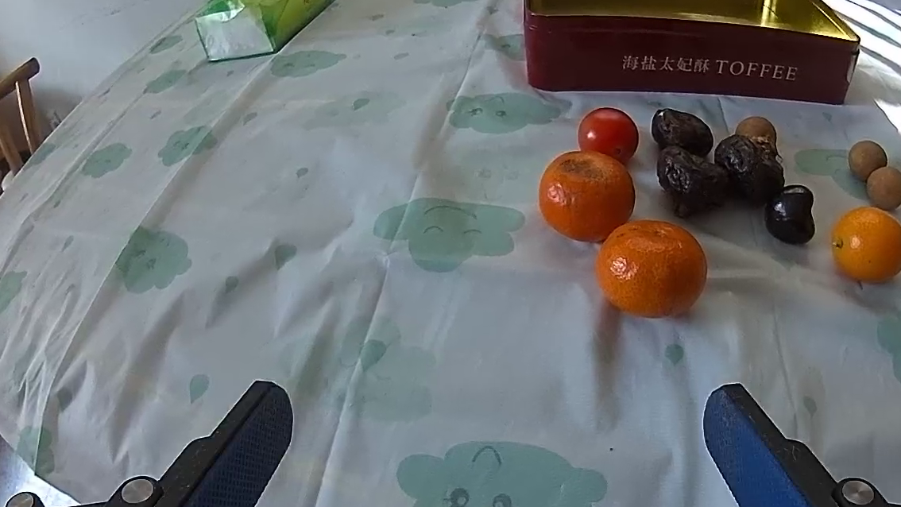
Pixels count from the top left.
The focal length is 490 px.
### In terms of width, is the tangerine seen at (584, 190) smaller than 6 centimeters?
Yes

### State which way the cherry tomato seen at (606, 129) must move sideways for it to be horizontally centred in the photo.
Left

